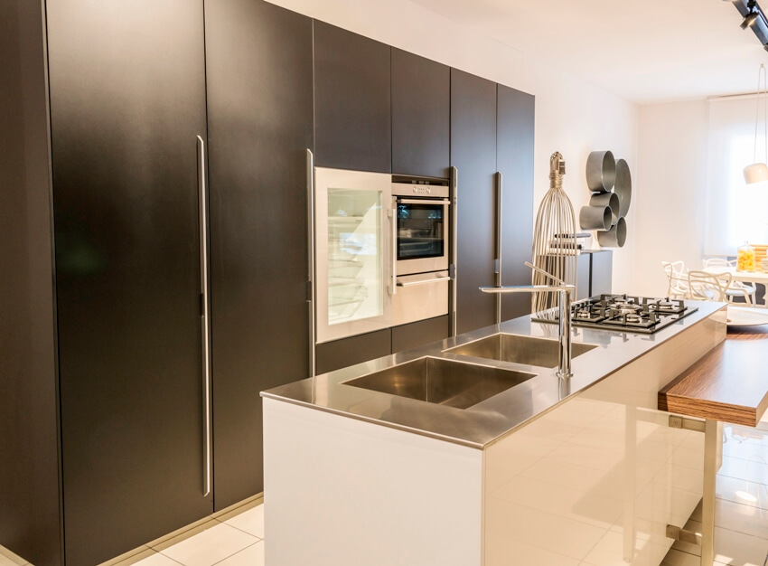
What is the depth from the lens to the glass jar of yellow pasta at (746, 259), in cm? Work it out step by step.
Edges: (745, 243), (745, 271)
True size across the line of sight ≈ 27.9 cm
Apparent size = 271 − 243 = 28 px
Focal length ≈ 650 px
Depth = focal length × true size / apparent size = 650 × 27.9 / 28 = 647.7 cm
